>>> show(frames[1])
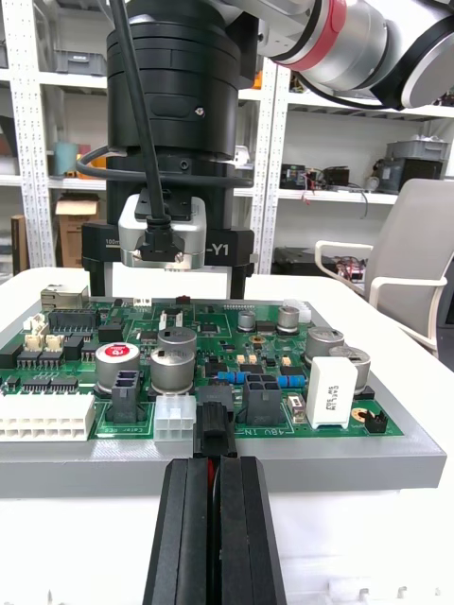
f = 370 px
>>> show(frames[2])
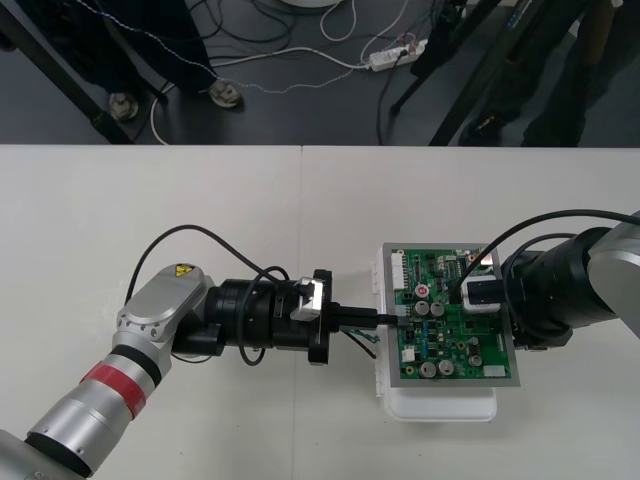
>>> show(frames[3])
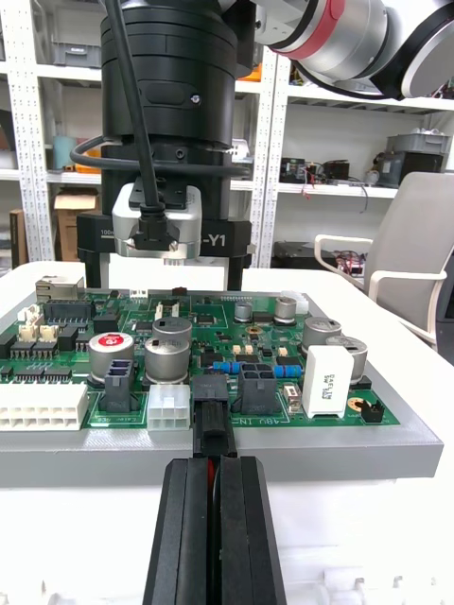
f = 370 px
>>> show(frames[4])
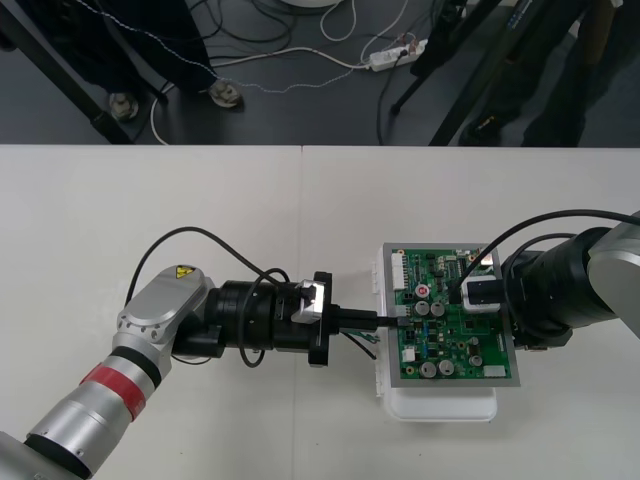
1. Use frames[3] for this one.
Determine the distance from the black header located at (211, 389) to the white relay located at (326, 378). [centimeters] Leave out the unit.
4.5
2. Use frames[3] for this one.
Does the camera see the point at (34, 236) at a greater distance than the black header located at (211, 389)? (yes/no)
Yes.
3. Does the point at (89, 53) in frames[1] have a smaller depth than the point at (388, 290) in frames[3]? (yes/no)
No.
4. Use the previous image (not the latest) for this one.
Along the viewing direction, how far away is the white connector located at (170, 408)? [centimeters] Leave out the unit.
13.5
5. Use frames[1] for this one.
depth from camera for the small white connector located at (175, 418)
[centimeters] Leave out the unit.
13.5
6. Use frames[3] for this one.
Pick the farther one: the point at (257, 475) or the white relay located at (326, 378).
white relay located at (326, 378)
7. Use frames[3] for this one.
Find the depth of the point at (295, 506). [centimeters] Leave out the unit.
14.6
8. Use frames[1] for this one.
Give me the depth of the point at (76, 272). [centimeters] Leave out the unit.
83.3
